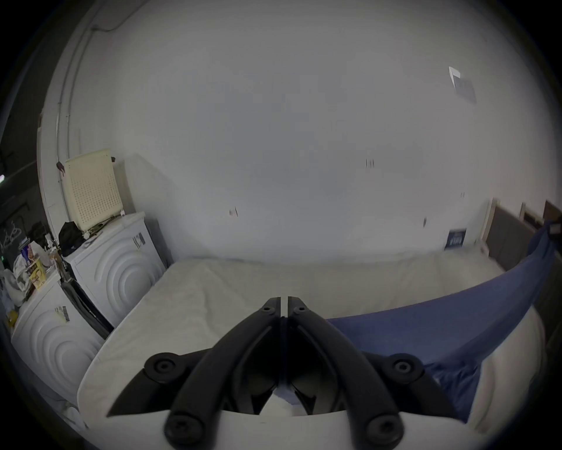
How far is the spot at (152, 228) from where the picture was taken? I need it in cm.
99.5 cm, roughly.

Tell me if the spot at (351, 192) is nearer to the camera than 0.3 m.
No

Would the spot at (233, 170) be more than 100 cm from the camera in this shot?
No

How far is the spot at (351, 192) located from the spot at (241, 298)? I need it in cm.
roughly 62.3 cm

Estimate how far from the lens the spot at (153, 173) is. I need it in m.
0.804 m from the camera.

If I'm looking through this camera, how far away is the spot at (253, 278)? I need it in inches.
The spot at (253, 278) sits about 27.6 in away.

